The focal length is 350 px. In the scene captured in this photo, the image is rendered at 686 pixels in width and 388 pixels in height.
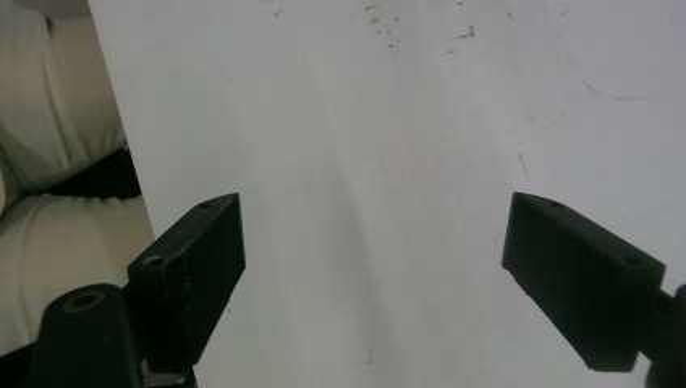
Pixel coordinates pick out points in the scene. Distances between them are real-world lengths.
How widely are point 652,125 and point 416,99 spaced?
160 mm

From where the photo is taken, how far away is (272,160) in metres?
0.228

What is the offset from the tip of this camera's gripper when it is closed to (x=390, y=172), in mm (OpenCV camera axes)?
(22, -20, 115)

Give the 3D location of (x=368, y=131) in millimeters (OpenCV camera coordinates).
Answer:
(17, -41, 232)

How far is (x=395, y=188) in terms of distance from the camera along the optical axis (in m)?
0.226

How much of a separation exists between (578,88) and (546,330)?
162 millimetres

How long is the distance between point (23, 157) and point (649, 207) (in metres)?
0.560

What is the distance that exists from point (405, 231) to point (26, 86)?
1.335 ft

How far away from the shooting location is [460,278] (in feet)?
0.717

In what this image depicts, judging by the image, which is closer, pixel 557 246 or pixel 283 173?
pixel 557 246

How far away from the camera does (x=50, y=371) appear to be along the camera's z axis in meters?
0.048

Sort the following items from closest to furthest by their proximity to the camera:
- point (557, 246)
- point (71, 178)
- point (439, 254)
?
point (557, 246) → point (439, 254) → point (71, 178)

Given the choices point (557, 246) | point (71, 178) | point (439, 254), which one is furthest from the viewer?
point (71, 178)

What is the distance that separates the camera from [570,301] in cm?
7.9

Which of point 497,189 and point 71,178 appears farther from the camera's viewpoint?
point 71,178

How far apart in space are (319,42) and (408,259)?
15.7 centimetres

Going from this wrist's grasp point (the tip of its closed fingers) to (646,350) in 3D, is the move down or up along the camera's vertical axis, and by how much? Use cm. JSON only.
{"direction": "down", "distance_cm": 2.4}

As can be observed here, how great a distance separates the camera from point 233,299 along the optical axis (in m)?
0.215

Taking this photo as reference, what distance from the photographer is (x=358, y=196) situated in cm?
22.5

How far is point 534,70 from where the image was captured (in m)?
0.240

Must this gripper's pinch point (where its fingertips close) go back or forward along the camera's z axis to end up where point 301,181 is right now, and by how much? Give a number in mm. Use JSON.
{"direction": "forward", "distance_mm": 114}

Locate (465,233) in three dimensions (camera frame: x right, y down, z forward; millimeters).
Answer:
(78, 25, 223)

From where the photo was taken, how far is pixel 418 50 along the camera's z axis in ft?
0.789

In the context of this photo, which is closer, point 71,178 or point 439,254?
point 439,254

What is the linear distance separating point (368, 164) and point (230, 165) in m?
0.089

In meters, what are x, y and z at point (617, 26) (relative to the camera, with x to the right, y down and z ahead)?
(0.193, -0.118, 0.246)

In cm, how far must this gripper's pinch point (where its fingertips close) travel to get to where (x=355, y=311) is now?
12.1
